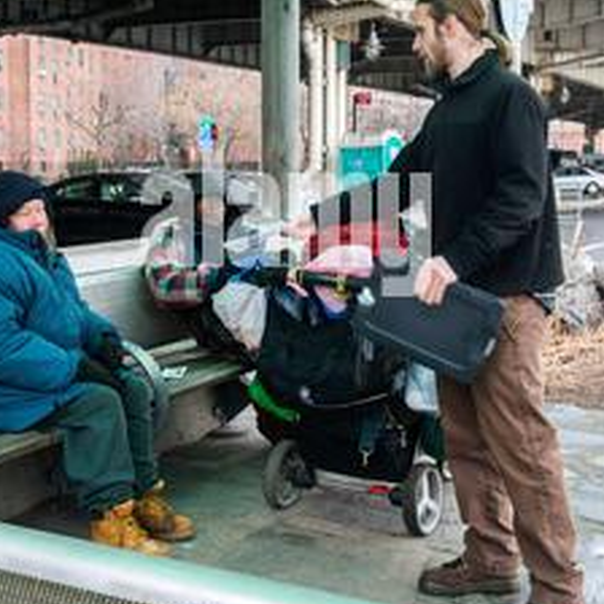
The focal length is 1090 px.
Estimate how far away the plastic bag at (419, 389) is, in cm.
438.3
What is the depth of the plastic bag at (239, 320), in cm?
527.7
